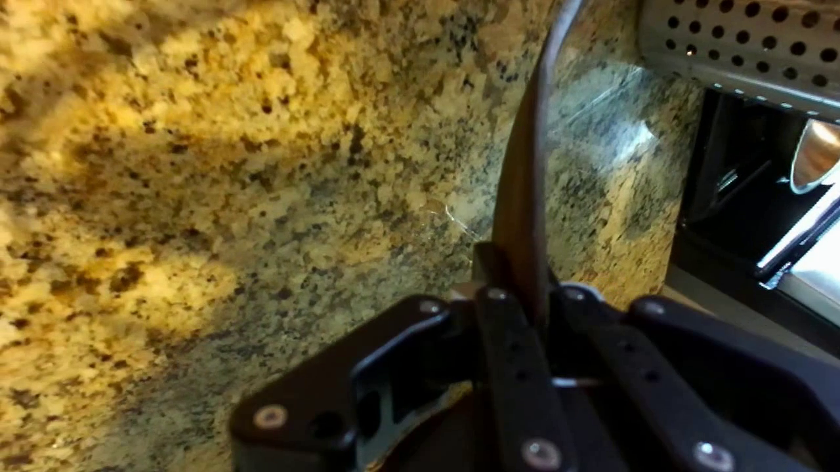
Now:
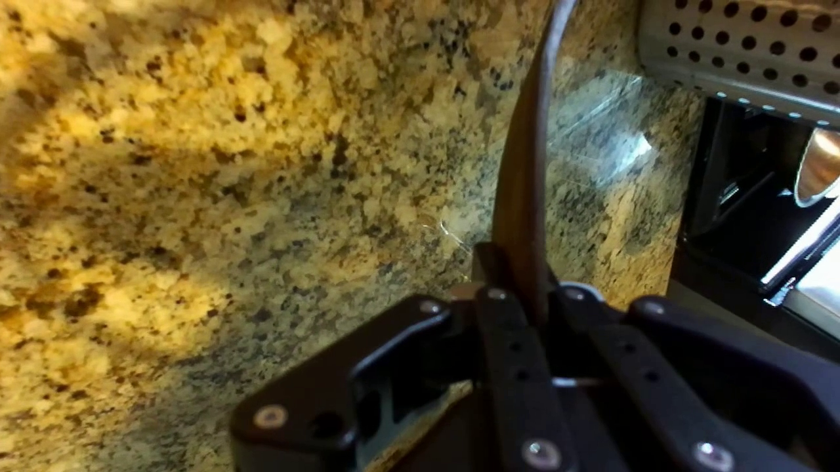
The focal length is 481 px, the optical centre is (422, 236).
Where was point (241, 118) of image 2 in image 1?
[268, 110]
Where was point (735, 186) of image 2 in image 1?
[734, 173]
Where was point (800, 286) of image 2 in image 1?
[795, 269]
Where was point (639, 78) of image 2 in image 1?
[639, 69]
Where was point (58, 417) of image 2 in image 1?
[102, 385]
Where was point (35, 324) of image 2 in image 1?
[84, 298]
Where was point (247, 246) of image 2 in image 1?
[271, 228]
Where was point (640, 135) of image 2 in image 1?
[641, 124]
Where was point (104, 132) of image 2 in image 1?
[146, 124]
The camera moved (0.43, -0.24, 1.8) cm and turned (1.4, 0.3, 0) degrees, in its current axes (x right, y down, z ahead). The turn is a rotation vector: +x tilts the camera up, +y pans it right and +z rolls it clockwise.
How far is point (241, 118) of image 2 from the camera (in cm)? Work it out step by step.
Match in image 1: (268, 110)
Lens distortion: small
Without the rotation = (268, 110) rotated by (-1.4, -0.3, 0) degrees = (266, 122)
Parallax in x = 266 − 241 = 25 px
Pixels from centre = 266 − 422 = -156 px
Depth = (focal length × move right − pixels from centre × move ahead) / parallax = (481 × 0.43 − (-156) × 1.8) / 25 = (206.83 − (-280.8)) / 25 = 487.63 / 25 = 19.5 cm
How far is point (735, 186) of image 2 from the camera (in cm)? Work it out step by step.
Match in image 1: (734, 173)
Lens distortion: small
Without the rotation = (734, 173) rotated by (-1.4, -0.3, 0) degrees = (730, 185)
Parallax in x = 730 − 735 = -5 px, too small to triangulate
Depth by eye ≈ 50.9 cm
